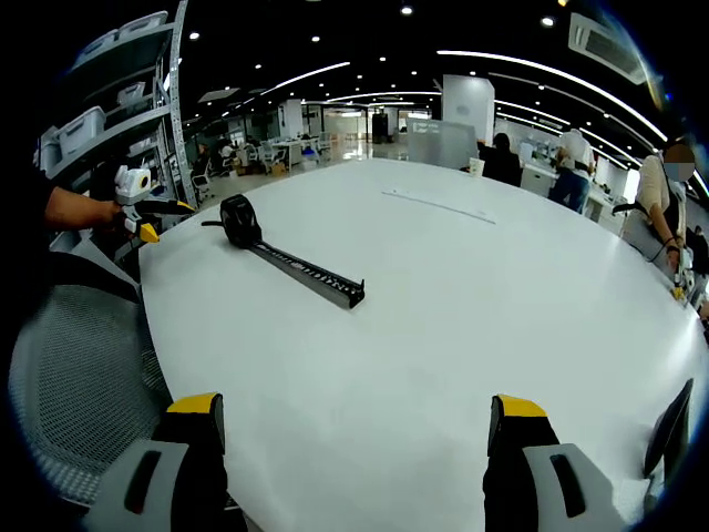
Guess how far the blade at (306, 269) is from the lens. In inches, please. The blade at (306, 269) sits 11.8 inches from the camera.
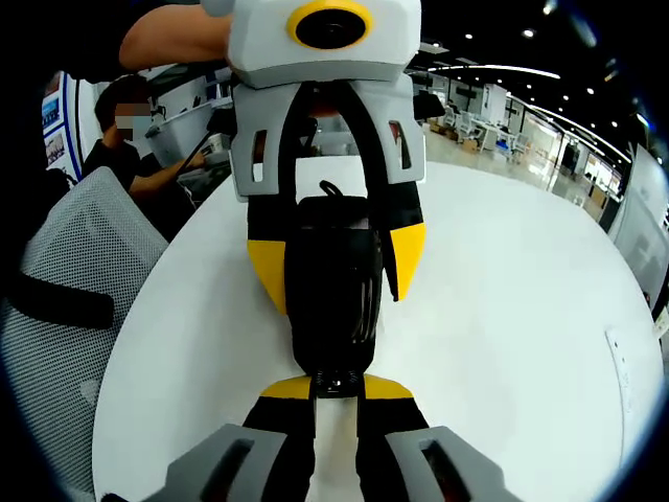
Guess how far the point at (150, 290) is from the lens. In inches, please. The point at (150, 290) sits 7.3 inches from the camera.
